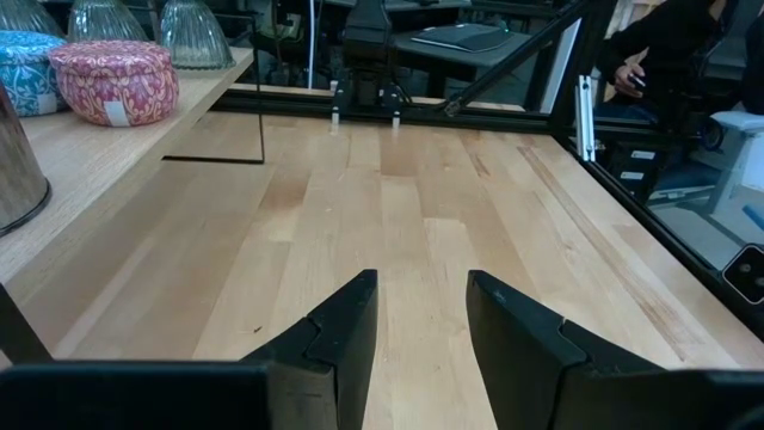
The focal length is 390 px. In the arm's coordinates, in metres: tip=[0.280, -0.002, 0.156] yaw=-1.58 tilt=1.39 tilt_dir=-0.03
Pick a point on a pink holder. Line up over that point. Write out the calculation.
Pink holder: pixel (115, 73)
Where the gripper would land: below the picture
Gap right in the picture ≈ -0.166 m
Gap up in the picture ≈ 0.145 m
Picture right, in the arm's axes = (cos(yaw), sin(yaw)) = (cos(-1.58), sin(-1.58)) = (-0.009, -1.000)
Picture up, in the arm's axes = (-sin(yaw), cos(yaw)) = (1.000, -0.009)
Move = gap right × picture right + gap up × picture up = -0.166 × (-0.009, -1.000) + 0.145 × (1.000, -0.009) = (0.146, 0.165) m
Goal = tip + move = (0.280, -0.002) + (0.146, 0.165) = (0.426, 0.163) m
Length of the move = √(0.146² + 0.165²) = 0.220 m
Already lined up (within 0.02 m)? 0.220 ≥ 0.02, so no
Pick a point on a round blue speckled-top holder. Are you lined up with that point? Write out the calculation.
Round blue speckled-top holder: pixel (28, 73)
Where the gripper would land: below the picture
Gap right in the picture ≈ -0.220 m
Gap up in the picture ≈ 0.150 m
Picture right, in the arm's axes = (cos(yaw), sin(yaw)) = (cos(-1.58), sin(-1.58)) = (-0.009, -1.000)
Picture up, in the arm's axes = (-sin(yaw), cos(yaw)) = (1.000, -0.009)
Move = gap right × picture right + gap up × picture up = -0.220 × (-0.009, -1.000) + 0.150 × (1.000, -0.009) = (0.152, 0.219) m
Goal = tip + move = (0.280, -0.002) + (0.152, 0.219) = (0.432, 0.217) m
Length of the move = √(0.152² + 0.219²) = 0.267 m
Lined up (within 0.02 m)? 0.267 ≥ 0.02, so no
